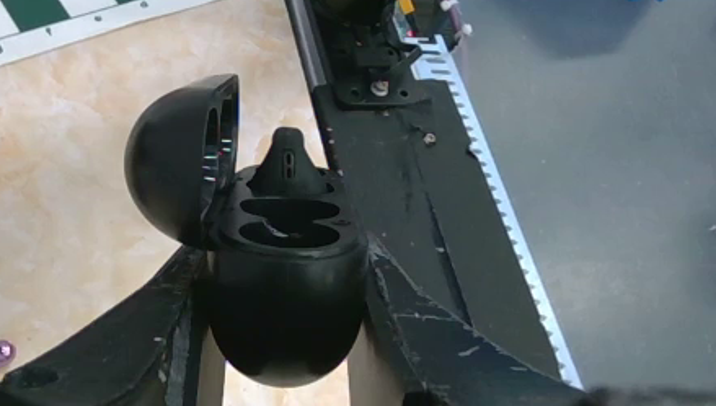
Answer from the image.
larger camera distance point (674, 49) or point (331, 398): point (674, 49)
point (635, 108) distance to camera (inches): 25.2
closer to camera (point (83, 361) vs point (371, 310)): point (83, 361)
farther item, point (552, 113) vs point (229, 185): point (552, 113)
d(point (83, 361), point (635, 108)) (inches): 24.8
est. distance point (229, 185) to point (674, 49) (inches): 27.1
